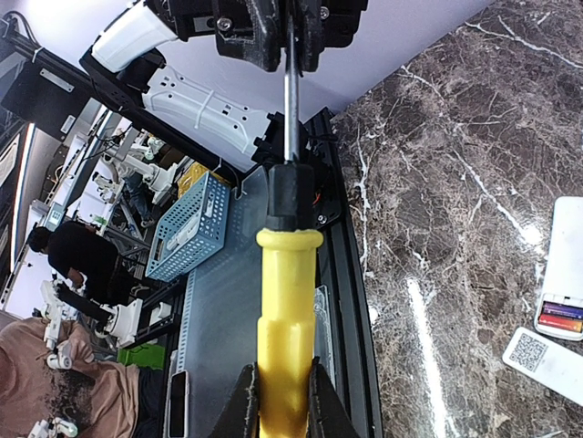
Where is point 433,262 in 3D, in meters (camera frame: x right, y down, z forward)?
(0.172, 0.048, 0.328)

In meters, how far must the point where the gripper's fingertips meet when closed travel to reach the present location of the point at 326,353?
0.309

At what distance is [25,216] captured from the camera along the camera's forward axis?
343.2cm

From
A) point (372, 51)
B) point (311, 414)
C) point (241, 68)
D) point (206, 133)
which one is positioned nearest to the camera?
point (311, 414)

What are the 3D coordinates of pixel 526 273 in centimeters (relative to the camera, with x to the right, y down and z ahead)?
(23.8, 5.2, 23.9)

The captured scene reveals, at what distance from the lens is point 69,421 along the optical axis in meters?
0.651

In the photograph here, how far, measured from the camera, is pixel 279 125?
0.450 m

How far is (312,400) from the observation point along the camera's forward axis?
0.231 feet

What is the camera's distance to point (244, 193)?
0.756 metres

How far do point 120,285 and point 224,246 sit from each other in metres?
2.195

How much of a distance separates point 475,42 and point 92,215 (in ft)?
11.881

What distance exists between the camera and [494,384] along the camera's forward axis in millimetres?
215

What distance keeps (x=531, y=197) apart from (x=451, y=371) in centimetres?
20.1

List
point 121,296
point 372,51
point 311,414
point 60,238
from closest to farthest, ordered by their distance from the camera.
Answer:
point 311,414, point 372,51, point 60,238, point 121,296

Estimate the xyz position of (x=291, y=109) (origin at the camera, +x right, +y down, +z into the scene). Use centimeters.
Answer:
(0.2, -3.3, 9.0)

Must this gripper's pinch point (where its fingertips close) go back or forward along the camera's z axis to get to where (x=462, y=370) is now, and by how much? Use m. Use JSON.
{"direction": "forward", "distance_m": 0.152}

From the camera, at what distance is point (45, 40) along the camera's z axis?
1.547ft

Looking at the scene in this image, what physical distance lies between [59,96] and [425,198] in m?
0.860

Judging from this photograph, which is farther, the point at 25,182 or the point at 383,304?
the point at 25,182

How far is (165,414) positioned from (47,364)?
1.465 ft

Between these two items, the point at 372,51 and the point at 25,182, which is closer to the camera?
the point at 372,51

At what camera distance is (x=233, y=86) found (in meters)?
0.620

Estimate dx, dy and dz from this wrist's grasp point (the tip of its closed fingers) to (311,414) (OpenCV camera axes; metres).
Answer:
(0.006, -0.004, -0.027)

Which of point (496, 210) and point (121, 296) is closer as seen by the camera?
point (496, 210)

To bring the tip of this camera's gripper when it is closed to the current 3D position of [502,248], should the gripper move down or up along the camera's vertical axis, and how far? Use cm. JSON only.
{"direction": "up", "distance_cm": 2.2}

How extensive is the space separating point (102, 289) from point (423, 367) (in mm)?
2583

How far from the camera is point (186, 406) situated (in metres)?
0.539
